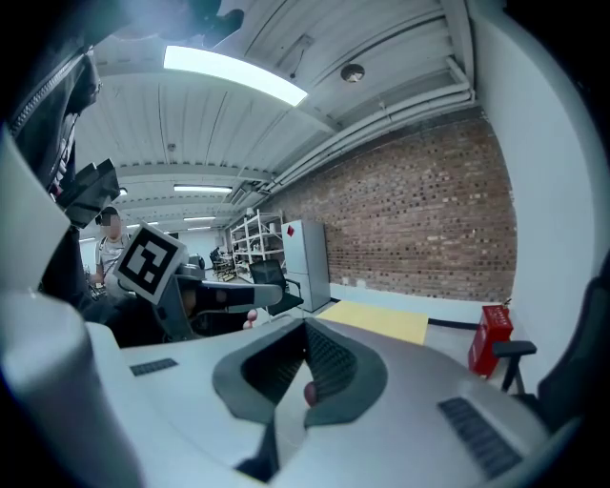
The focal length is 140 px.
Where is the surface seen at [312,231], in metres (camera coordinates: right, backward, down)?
(0.082, -2.215, -0.230)

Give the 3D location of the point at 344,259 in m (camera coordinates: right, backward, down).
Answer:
(0.607, -2.265, 0.222)

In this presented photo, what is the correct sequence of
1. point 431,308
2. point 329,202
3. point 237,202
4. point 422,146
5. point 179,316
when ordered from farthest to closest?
point 237,202 > point 329,202 > point 431,308 > point 422,146 > point 179,316

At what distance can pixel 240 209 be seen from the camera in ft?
15.485

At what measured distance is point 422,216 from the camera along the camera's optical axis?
136.9cm

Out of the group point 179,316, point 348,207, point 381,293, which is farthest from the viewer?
point 348,207

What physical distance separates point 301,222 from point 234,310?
1.959 m

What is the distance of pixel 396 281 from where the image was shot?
1673mm

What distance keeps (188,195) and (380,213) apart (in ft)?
15.121

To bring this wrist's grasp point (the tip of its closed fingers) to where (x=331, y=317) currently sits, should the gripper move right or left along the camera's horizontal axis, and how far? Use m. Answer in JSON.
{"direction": "right", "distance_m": 0.151}

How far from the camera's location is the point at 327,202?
237.2 cm

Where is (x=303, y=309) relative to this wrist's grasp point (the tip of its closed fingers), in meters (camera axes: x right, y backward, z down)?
(-0.047, -2.143, 0.989)

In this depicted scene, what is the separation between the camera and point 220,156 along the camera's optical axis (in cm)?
204.8

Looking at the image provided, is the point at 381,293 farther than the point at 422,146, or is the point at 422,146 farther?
the point at 381,293

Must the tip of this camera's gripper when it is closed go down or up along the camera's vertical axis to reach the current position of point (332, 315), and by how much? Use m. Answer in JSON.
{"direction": "down", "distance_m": 0.373}

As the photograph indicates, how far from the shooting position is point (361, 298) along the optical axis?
2089mm

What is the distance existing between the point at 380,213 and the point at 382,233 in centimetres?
27.7

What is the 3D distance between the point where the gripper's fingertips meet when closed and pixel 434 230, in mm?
1871

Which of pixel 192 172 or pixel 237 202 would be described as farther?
pixel 237 202

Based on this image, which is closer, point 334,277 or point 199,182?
point 334,277

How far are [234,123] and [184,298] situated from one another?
2247mm

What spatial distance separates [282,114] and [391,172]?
1.544 m

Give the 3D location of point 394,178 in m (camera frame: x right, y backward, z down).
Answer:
(1.087, -1.537, -0.839)

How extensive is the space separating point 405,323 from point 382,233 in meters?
1.385

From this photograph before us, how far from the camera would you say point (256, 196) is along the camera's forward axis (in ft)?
12.412

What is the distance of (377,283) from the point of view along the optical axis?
1878mm

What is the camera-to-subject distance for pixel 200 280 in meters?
0.132
